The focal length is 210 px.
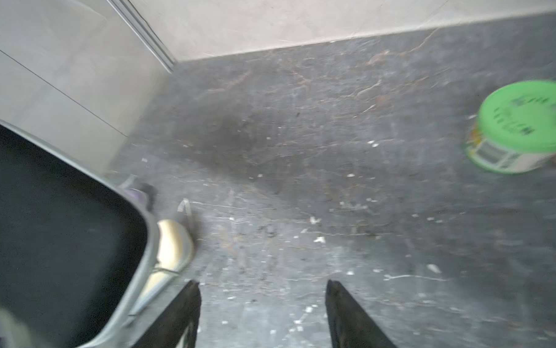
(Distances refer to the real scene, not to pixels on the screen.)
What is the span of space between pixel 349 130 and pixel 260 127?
6.26 inches

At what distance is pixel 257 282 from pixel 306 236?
0.085 metres

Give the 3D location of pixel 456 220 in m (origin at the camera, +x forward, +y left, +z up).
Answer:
(0.226, -0.184, -0.045)

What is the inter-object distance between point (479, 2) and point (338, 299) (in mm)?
451

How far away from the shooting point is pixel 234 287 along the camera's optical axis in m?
0.278

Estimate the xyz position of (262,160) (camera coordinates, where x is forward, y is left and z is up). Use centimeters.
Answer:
(35.2, 2.7, 2.2)

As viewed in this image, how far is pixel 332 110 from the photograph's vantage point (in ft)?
1.127

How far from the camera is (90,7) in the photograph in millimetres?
509

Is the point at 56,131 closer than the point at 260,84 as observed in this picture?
No

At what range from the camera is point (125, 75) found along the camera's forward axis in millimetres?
607

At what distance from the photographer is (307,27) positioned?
0.435 meters

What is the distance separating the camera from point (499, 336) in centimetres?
18.4

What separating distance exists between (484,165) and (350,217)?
14.8 cm

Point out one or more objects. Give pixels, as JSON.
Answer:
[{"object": "black sleeve", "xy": [55, 232]}]

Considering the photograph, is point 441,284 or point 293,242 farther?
point 293,242

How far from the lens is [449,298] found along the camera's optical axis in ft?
0.667

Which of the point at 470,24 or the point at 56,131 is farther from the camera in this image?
the point at 56,131

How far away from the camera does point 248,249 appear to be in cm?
29.3
